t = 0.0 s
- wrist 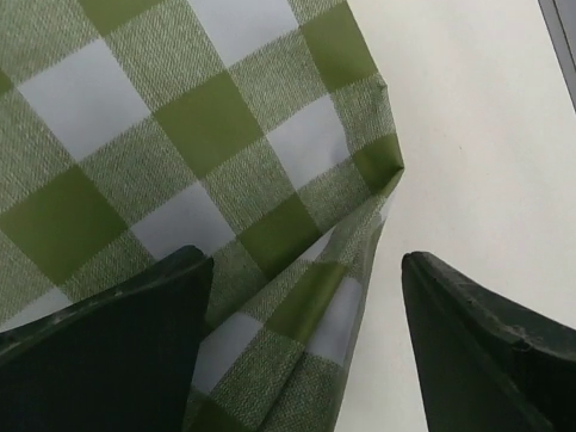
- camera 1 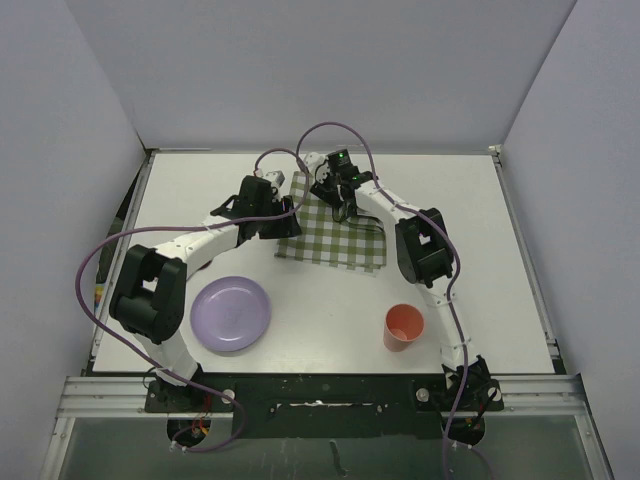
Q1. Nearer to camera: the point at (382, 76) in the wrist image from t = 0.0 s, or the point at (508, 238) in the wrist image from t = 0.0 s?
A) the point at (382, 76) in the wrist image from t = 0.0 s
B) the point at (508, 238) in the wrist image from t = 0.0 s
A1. A

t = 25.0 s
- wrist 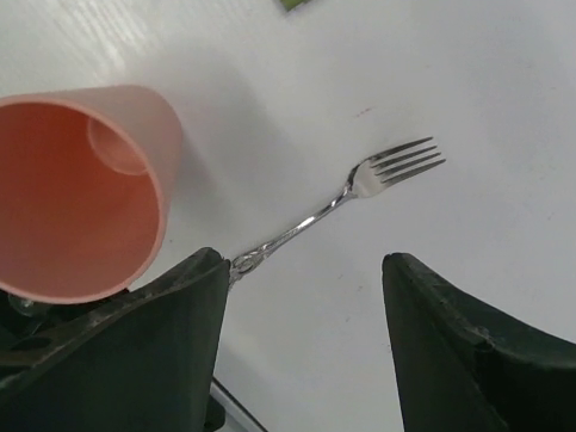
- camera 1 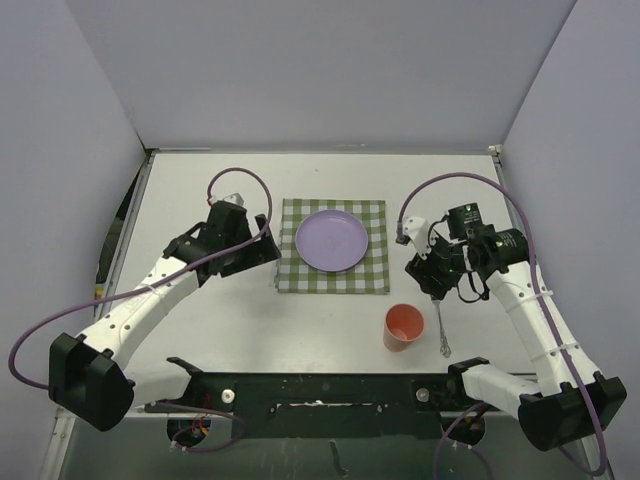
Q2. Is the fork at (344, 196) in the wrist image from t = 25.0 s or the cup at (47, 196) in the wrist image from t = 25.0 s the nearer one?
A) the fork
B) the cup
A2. B

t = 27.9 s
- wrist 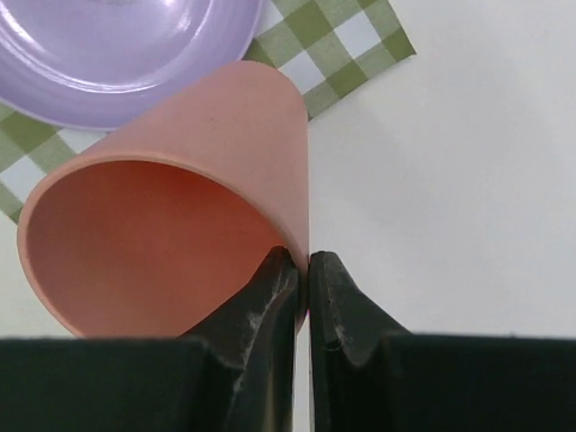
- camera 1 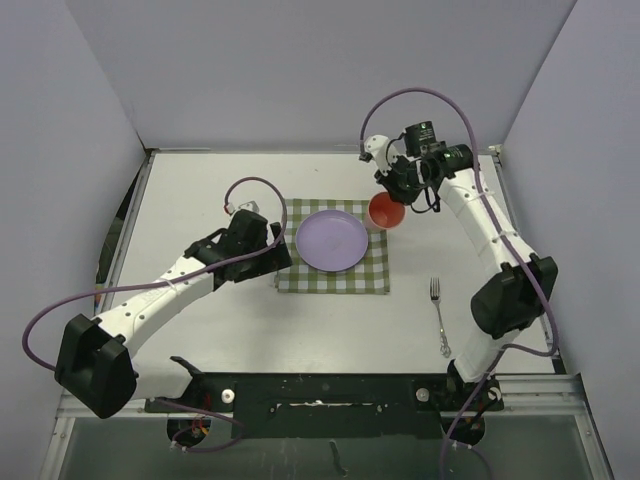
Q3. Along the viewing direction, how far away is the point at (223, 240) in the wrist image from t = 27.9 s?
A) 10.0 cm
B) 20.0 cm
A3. B

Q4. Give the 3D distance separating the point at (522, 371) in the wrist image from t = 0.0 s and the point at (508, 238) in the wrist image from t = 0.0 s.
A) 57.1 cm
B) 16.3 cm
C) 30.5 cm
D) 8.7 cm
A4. B

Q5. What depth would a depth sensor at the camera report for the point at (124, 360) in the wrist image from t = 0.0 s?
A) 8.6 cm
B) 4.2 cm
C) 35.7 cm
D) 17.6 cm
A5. A

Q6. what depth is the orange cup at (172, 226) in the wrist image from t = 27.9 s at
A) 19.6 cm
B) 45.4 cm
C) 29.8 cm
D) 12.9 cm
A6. A

